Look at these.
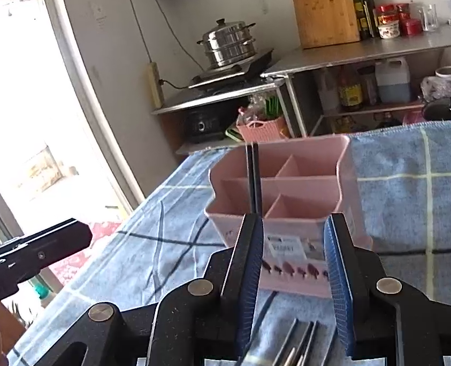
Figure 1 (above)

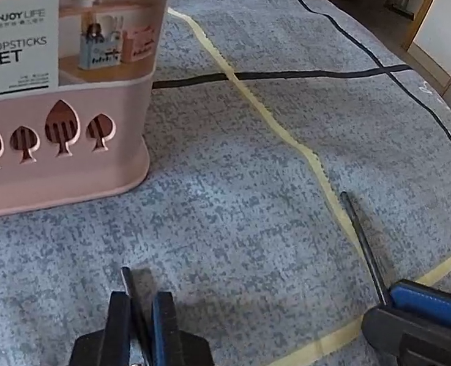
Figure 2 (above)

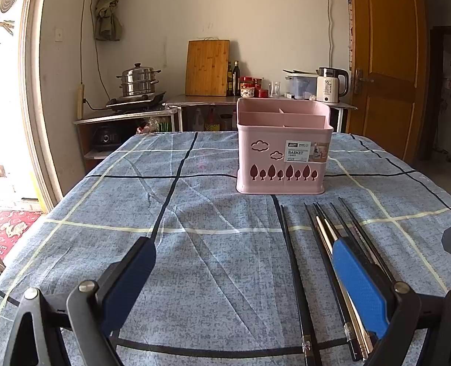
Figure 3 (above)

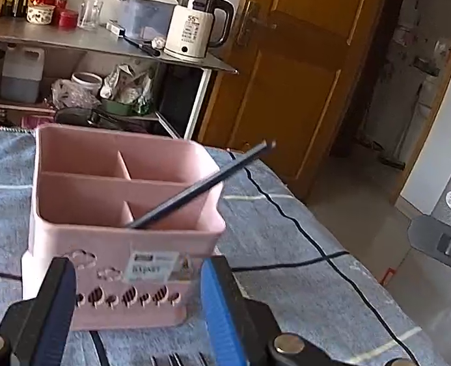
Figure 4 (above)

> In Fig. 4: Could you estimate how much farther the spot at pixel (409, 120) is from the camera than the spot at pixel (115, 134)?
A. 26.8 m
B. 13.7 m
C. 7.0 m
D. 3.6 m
D
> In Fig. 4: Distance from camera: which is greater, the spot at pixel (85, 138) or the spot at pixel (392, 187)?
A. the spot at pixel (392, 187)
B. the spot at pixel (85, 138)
A
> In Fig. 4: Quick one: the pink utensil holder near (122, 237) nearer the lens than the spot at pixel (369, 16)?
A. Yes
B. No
A
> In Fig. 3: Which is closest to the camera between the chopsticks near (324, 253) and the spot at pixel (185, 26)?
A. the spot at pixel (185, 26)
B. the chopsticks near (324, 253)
B
